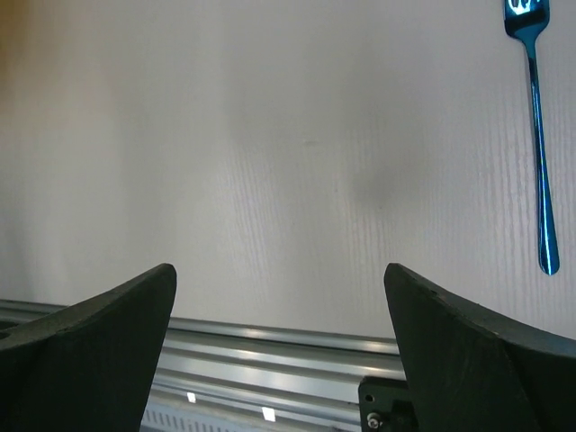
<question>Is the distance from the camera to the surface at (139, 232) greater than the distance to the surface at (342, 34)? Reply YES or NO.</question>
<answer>YES.</answer>
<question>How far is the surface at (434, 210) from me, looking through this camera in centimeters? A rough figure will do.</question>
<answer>27 cm.</answer>
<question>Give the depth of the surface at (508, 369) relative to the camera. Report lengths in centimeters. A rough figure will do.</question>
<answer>7 cm.</answer>
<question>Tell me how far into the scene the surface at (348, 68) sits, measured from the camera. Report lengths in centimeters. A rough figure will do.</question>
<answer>27 cm.</answer>
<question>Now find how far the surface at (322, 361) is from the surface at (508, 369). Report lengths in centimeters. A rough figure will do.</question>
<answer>29 cm.</answer>
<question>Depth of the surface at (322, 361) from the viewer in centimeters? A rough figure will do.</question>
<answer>33 cm.</answer>
